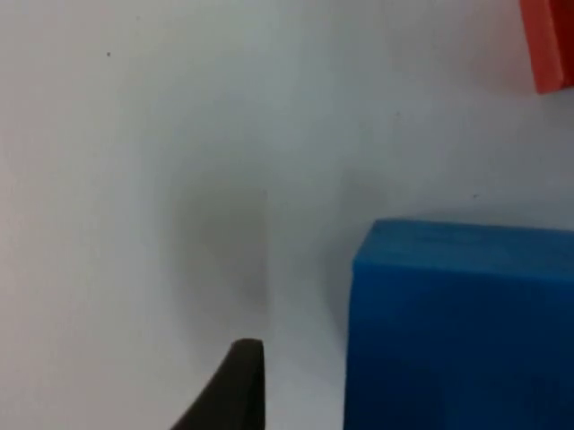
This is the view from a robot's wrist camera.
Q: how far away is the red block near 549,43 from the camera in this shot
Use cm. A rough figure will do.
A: approx. 12 centimeters
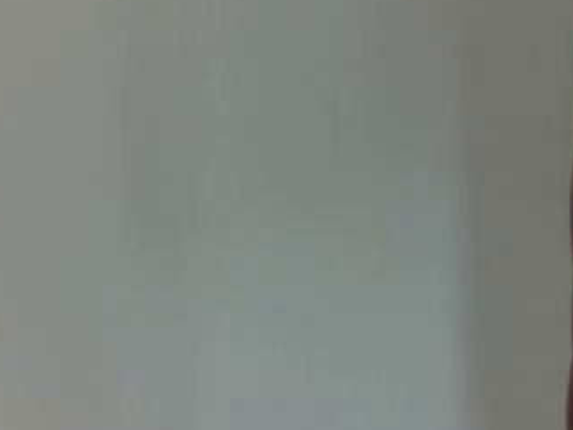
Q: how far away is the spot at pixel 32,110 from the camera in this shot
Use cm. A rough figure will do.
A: approx. 22 centimeters
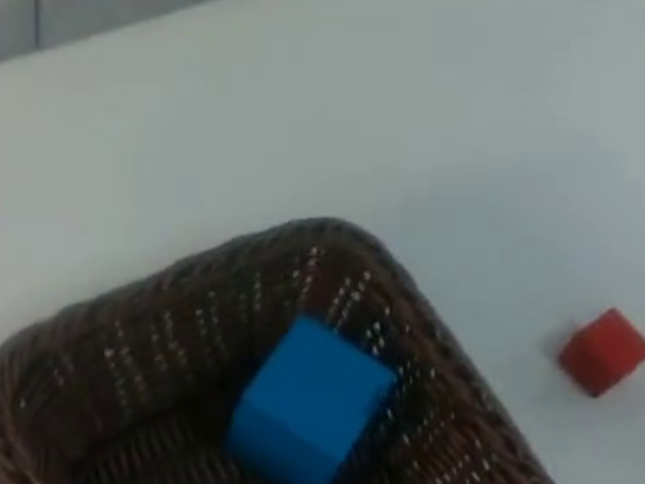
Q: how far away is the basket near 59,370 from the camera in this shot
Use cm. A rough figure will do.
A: approx. 42 centimeters
